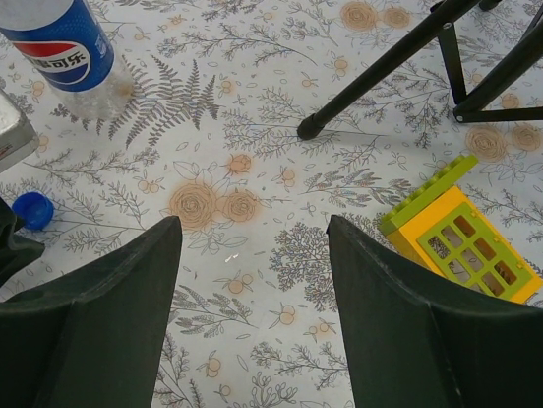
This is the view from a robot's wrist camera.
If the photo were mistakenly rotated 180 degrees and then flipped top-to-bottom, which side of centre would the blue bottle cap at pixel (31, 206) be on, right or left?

right

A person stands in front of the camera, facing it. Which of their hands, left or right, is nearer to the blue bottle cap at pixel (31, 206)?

right

